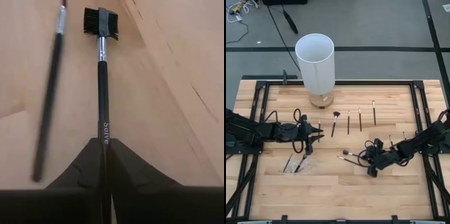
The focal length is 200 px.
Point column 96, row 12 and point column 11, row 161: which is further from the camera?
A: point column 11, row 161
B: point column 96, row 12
B
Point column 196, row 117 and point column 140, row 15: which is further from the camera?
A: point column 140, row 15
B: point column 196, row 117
A
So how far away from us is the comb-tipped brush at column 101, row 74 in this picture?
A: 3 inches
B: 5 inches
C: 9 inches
B
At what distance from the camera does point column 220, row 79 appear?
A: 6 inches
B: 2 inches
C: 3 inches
A
